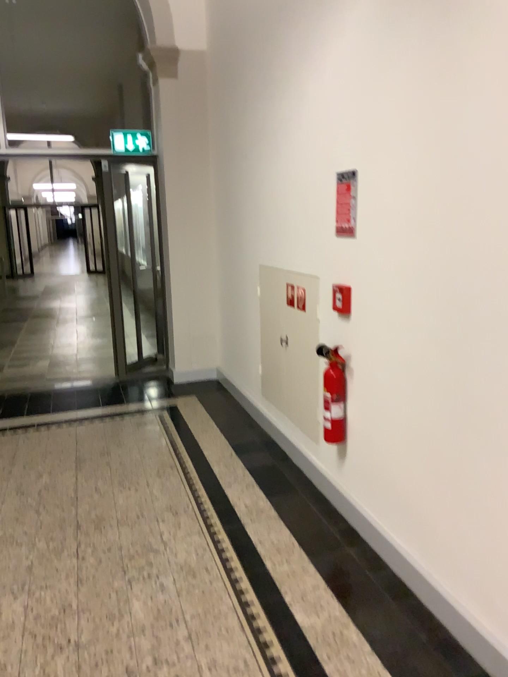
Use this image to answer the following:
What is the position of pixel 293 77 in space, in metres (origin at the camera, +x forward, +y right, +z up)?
(3.17, 0.23, 1.44)

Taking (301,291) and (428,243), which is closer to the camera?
(428,243)

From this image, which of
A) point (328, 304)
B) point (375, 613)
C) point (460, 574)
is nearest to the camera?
point (460, 574)

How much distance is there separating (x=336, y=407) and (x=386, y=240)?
909mm

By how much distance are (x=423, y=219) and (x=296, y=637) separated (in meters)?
1.64

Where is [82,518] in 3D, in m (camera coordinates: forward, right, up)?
(3.02, -0.92, -1.01)

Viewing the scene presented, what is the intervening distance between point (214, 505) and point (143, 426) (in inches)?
57.8

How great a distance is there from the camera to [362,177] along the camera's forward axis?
8.31ft

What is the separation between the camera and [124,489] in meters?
3.35

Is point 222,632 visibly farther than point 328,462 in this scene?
No

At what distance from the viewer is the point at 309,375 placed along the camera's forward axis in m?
3.27

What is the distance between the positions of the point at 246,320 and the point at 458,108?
2.86 meters

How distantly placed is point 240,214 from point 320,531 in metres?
2.62

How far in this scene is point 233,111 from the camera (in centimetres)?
450

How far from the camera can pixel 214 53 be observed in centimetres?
494

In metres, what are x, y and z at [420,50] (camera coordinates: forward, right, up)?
(2.02, 0.61, 1.01)

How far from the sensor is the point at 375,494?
263 centimetres

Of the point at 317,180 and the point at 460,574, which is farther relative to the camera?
the point at 317,180

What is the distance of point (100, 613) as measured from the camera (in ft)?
7.43

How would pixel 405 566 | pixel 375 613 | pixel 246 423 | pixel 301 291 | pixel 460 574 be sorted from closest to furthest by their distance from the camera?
pixel 460 574 < pixel 375 613 < pixel 405 566 < pixel 301 291 < pixel 246 423

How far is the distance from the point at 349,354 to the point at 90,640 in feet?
5.43

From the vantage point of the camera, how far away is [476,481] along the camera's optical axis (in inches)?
75.6

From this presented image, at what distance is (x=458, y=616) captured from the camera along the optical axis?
2.03 m
